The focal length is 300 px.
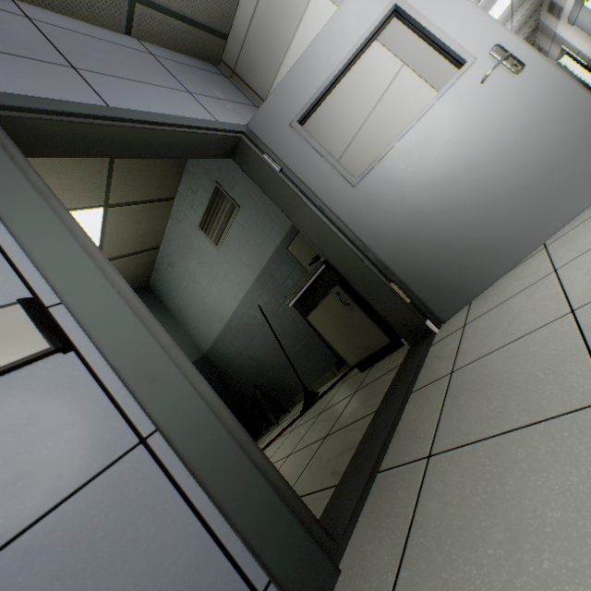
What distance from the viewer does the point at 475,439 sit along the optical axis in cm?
87

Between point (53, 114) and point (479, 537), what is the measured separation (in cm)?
215

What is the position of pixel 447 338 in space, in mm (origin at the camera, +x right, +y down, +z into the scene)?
(906, 256, 1762)

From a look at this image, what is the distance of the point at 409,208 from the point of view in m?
1.96

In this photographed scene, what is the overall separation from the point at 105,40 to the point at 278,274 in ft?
8.11

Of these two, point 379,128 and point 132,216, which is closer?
point 379,128

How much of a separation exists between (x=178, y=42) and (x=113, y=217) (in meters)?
2.04

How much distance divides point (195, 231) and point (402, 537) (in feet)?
13.6

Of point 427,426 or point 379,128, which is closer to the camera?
point 427,426

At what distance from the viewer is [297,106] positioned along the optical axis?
2119mm

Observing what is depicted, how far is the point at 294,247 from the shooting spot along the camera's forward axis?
3.33 m

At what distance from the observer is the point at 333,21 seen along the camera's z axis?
2.01 m

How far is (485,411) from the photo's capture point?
936 mm

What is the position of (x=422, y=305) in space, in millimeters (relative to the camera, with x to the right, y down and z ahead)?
(871, 67, 2027)

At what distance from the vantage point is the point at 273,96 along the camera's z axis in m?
2.16

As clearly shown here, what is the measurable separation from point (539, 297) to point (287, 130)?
6.11 ft

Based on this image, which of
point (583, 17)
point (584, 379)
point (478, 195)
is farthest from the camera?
point (583, 17)

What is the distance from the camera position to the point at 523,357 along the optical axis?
1020 mm

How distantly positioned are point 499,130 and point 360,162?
112cm

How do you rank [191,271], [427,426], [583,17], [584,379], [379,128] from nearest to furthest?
[584,379] → [427,426] → [379,128] → [191,271] → [583,17]

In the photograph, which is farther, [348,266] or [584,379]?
[348,266]

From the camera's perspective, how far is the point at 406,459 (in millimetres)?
1044

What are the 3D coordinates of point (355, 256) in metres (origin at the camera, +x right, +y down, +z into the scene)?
(0.43, -0.28, 2.12)
